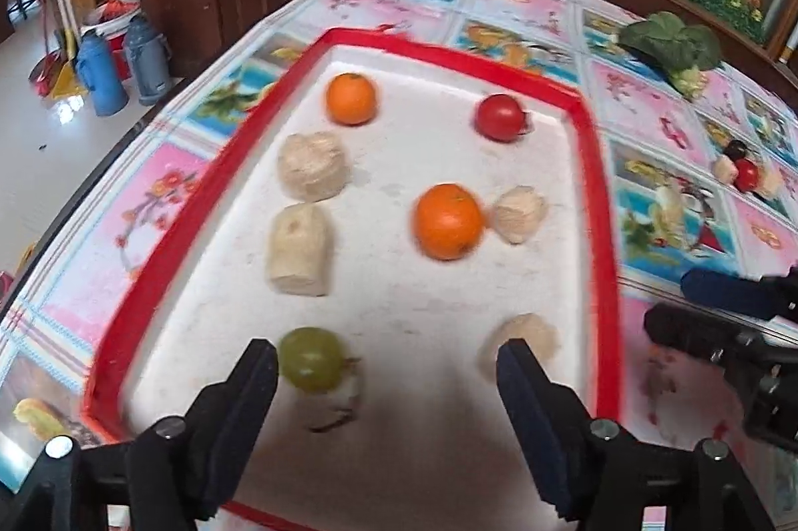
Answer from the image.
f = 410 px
(1) Planning a pinch grasp: is the tomato seen at <501, 117> narrower than the 2.7 in finger gap?
[A] No [B] Yes
Solution: [B] Yes
(2) What distance separates the tomato seen at <501, 117> from the camera?
[A] 9.6 in [B] 26.6 in [C] 15.9 in
Solution: [A] 9.6 in
(3) nearer the camera? the green grape seen at <312, 359> or the leafy green vegetable seen at <675, 46>
[A] the green grape [B] the leafy green vegetable
Solution: [A] the green grape
